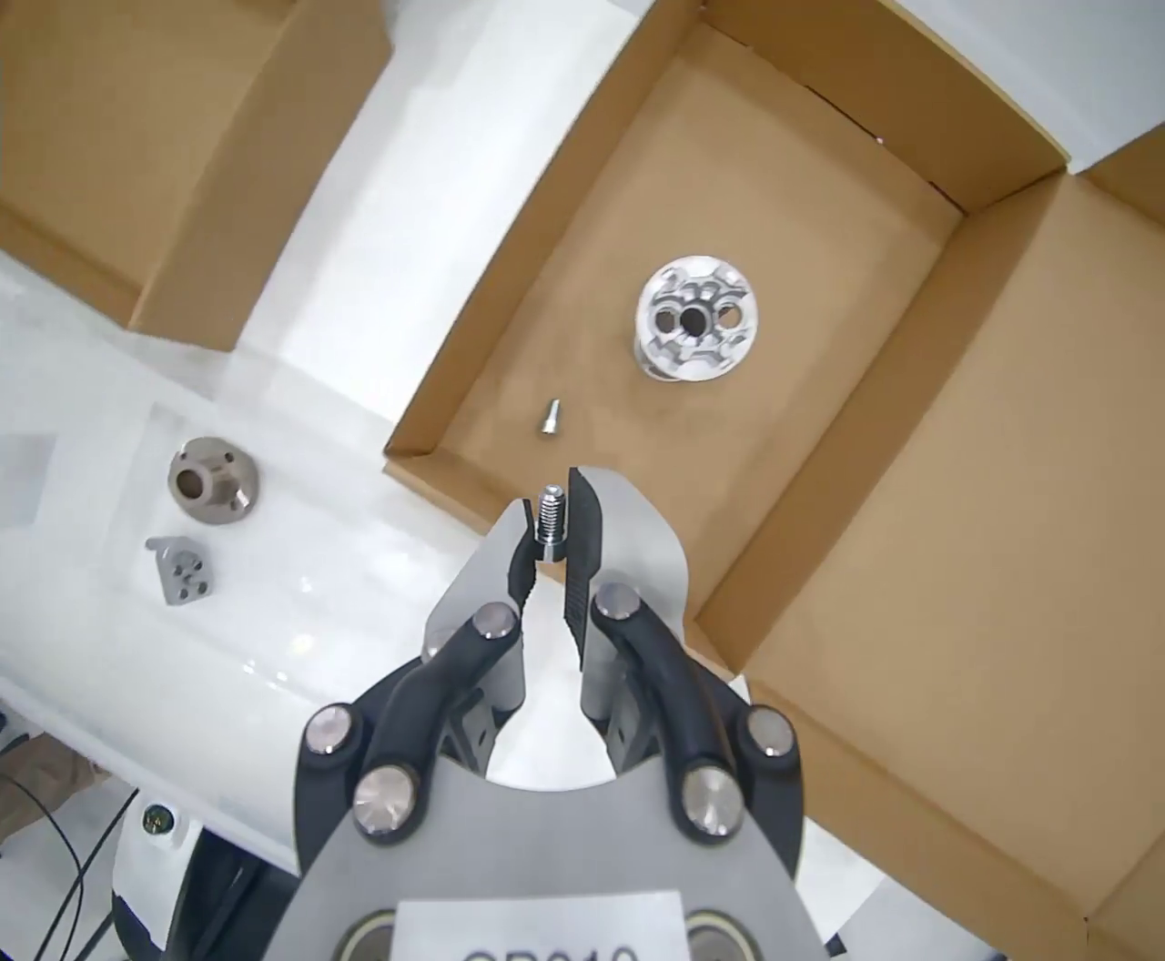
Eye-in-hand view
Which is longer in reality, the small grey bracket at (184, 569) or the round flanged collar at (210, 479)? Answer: round flanged collar
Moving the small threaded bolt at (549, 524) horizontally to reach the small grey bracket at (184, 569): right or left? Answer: left
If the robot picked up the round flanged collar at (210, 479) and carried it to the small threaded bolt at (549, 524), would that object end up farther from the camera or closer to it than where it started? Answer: closer
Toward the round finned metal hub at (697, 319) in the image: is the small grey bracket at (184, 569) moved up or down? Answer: up
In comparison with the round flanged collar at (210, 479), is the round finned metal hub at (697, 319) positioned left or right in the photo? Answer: right
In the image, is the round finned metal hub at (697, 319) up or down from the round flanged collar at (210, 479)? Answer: up
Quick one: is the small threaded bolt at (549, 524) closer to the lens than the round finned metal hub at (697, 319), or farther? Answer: closer
